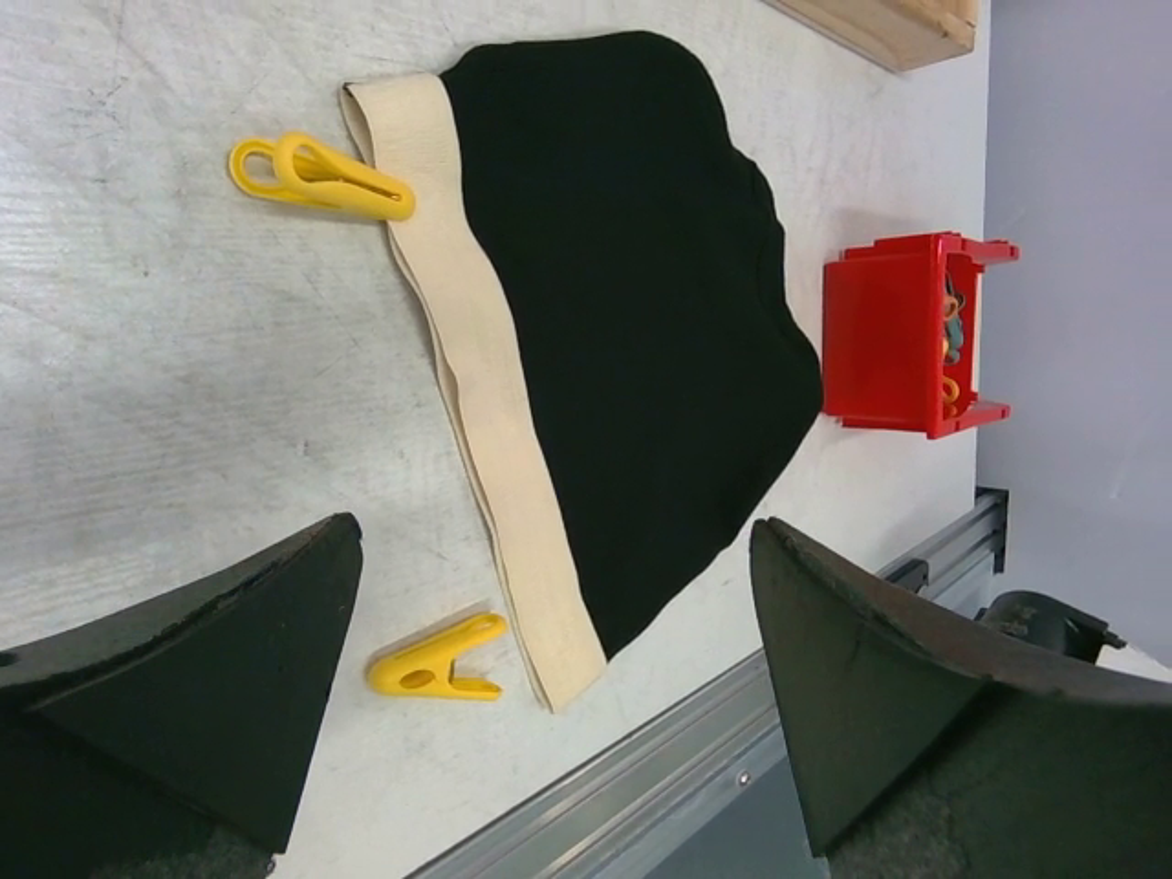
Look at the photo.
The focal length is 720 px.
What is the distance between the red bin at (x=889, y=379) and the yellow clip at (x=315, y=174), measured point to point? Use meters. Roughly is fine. 0.35 m.
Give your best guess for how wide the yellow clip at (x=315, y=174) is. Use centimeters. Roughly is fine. 2 cm.
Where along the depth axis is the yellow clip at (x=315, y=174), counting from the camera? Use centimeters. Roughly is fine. 22 cm.
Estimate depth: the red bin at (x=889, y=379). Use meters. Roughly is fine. 0.44 m.
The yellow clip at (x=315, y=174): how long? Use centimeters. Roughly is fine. 6 cm.
